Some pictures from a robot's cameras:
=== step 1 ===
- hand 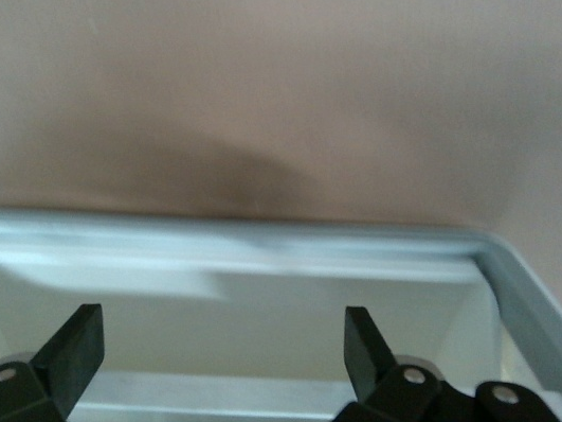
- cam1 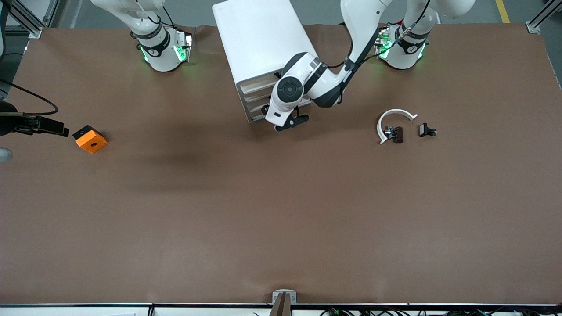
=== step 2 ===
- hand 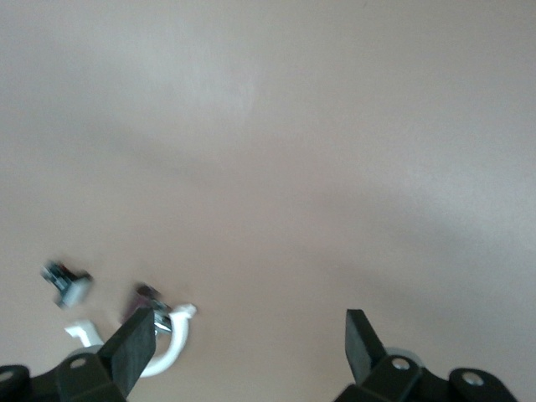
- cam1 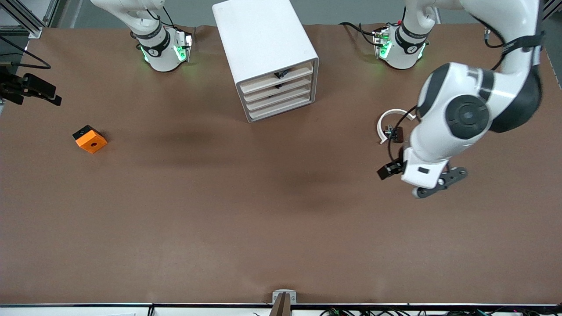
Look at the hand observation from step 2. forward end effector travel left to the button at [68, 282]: 29.8cm
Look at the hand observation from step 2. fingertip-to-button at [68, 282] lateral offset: 28.5cm left
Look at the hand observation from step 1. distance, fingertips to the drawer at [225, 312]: 5.1cm
